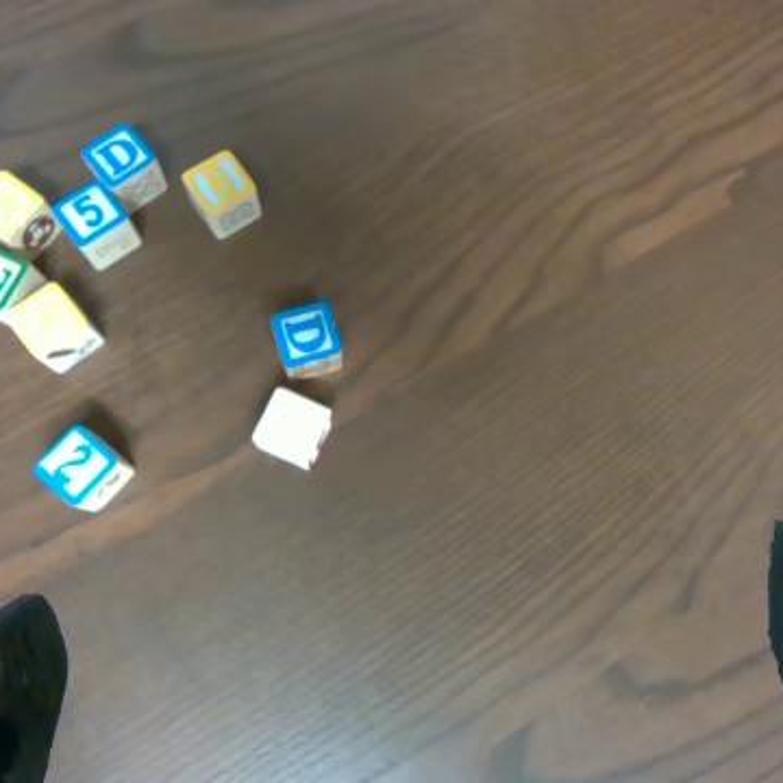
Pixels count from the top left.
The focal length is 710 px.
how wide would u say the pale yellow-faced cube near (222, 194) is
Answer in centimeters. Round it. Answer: 3 centimeters
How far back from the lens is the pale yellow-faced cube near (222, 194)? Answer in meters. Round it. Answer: 0.39 meters
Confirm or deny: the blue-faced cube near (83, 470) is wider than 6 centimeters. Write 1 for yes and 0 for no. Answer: 0
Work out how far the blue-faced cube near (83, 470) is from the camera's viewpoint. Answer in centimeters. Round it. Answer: 34 centimeters
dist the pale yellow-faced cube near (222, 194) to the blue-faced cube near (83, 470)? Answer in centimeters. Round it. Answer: 16 centimeters
